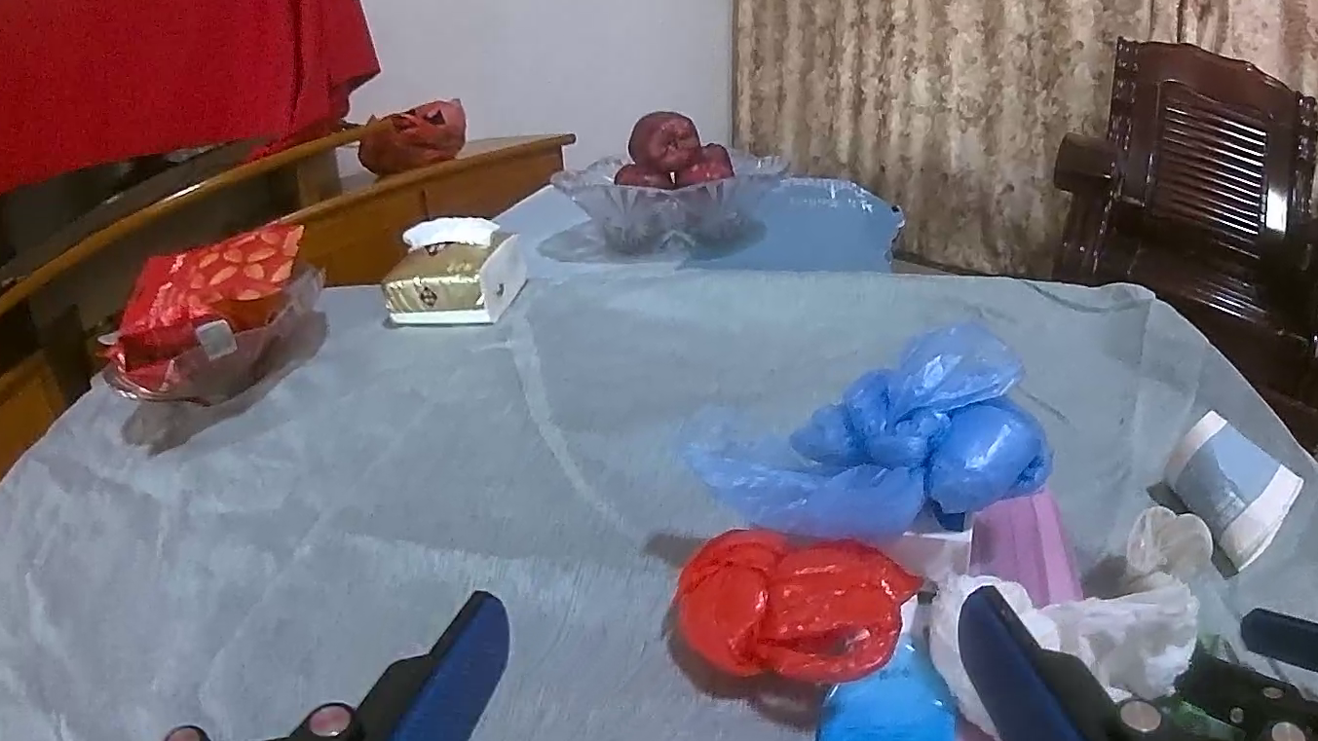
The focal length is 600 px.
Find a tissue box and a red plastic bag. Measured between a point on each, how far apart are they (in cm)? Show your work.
Tissue box: at (460, 279), depth ~ 45.6 cm
Red plastic bag: at (763, 605), depth ~ 18.1 cm
Difference across the image ~ 30.0 cm
Depth difference = 45.6 - 18.1 = 27.5 cm
Distance = sqrt(difference across the image**2 + depth difference**2) = sqrt(30.0**2 + 27.5**2) = 40.7 cm
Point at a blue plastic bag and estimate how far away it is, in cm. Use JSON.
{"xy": [930, 428], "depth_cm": 20.7}
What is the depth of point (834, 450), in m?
0.220
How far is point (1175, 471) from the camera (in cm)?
25.8
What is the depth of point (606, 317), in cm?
46.6
